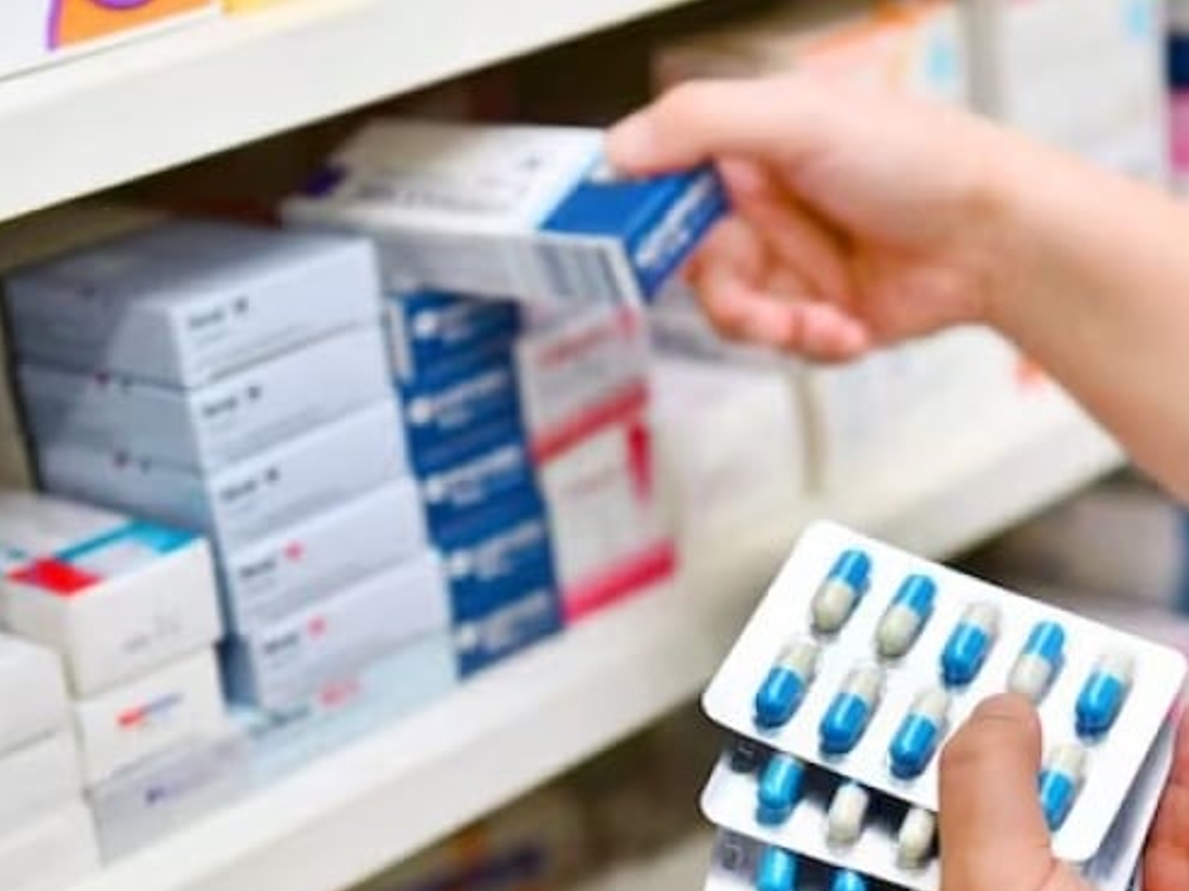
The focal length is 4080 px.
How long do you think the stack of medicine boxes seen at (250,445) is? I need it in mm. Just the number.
147

